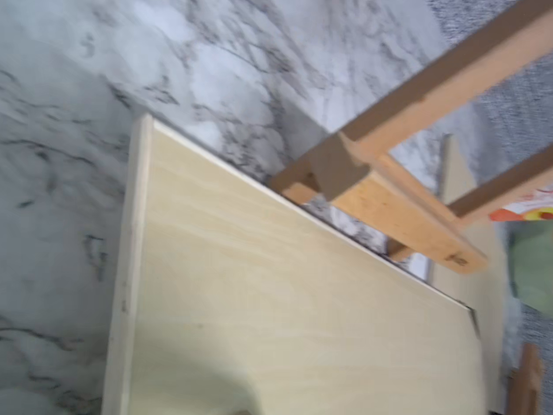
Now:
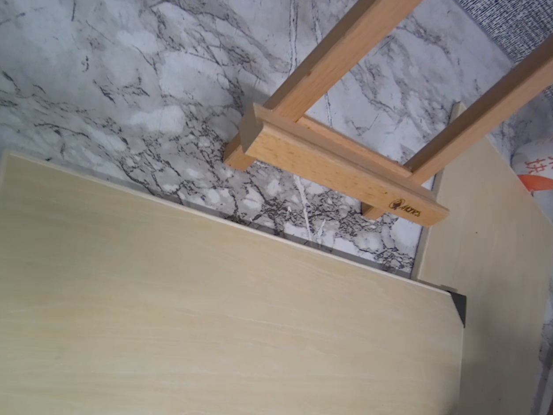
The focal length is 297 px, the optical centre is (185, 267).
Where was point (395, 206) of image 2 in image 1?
[450, 257]
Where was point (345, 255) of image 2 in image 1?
hidden
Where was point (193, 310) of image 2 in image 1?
out of view
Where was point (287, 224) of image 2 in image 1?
hidden
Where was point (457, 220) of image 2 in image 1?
hidden
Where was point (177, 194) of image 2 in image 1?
hidden
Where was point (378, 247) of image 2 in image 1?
hidden
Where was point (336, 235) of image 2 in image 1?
hidden
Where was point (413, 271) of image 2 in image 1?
hidden
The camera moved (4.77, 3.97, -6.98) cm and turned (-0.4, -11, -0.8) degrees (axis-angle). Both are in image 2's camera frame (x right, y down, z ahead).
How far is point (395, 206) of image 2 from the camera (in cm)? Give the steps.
Match in image 1: (450, 257)
Lens distortion: small
Corrected for the turn = (450, 257) rotated by (0.4, 11, 0.8) degrees = (576, 257)
Shift in x = 576 - 395 = 181 px
Pixels from centre = 576 - 185 = 391 px
Depth = (focal length * move right - pixels from centre * move ahead) / shift = (297 * 4.77 - 391 * (-6.98)) / 181 = (1416.69 - (-2729.18)) / 181 = 4145.87 / 181 = 22.9 cm
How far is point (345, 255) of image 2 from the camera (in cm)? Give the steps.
Match in image 1: hidden, so can't triangulate
Estimated depth: about 27.4 cm
